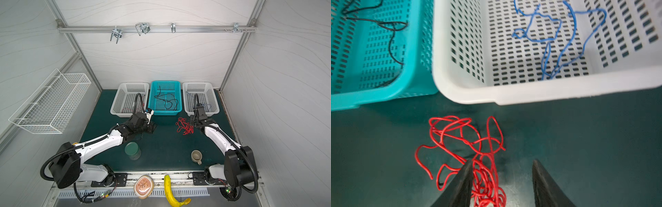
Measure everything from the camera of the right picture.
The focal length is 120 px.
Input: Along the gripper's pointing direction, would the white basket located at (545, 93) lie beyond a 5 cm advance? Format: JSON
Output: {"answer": false}
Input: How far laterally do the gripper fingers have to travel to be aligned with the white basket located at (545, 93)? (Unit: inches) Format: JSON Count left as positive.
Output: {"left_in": -1.6}
